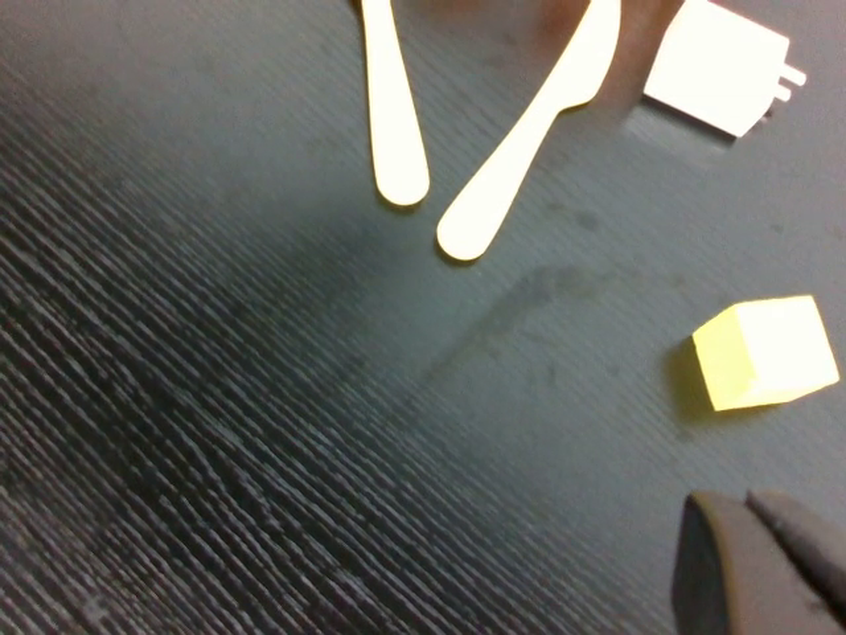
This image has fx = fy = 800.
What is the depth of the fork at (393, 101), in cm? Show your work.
Real span ≈ 2.0 cm
Endpoints: (368, 105), (412, 99)
Apparent span = √((412 − 368)² + (105 − 99)²) = 44 px
Depth = focal length × real span / apparent span = 800 × 2.0 / 44 = 36.4 cm
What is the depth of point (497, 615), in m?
0.30
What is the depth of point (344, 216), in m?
0.34
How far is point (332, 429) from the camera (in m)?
0.31
